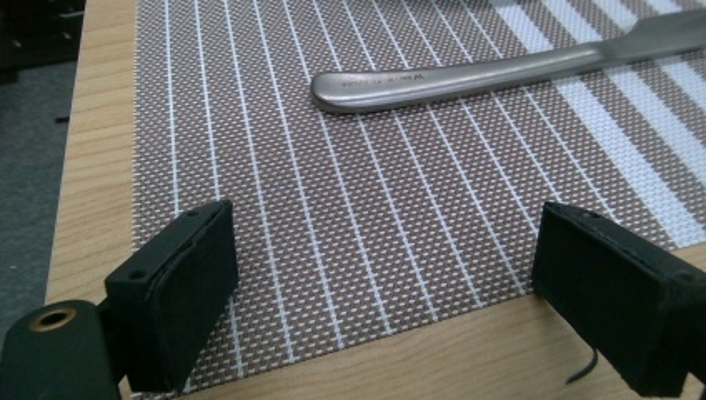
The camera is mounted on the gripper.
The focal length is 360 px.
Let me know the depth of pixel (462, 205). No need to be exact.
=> 4 inches
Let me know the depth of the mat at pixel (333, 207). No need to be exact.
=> 4 inches
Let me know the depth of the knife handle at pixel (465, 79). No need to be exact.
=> 5 inches
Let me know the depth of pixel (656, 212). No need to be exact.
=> 4 inches
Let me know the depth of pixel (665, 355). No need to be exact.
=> 2 inches
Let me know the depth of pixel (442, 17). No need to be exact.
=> 6 inches
